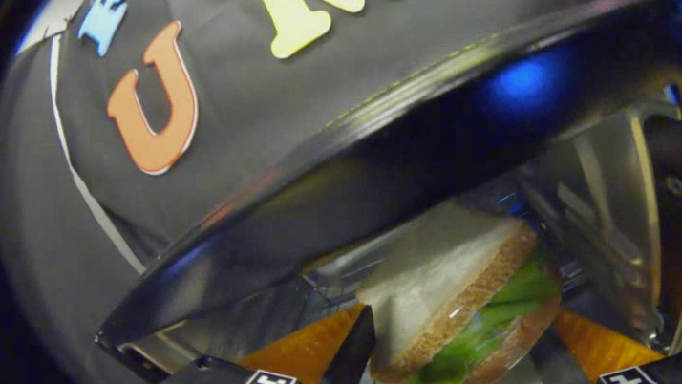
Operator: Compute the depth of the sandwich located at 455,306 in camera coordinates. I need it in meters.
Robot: 0.098 meters.
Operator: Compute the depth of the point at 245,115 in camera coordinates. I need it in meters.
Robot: 0.549 meters.
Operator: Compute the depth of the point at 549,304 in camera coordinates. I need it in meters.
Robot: 0.092 meters.
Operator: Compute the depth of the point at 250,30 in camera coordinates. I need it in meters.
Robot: 0.494 meters.
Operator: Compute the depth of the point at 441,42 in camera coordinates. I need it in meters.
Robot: 0.419 meters.
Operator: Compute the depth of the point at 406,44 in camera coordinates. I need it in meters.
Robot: 0.437 meters.
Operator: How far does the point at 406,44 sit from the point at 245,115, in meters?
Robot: 0.320 meters.
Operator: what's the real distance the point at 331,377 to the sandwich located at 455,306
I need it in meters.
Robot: 0.054 meters.
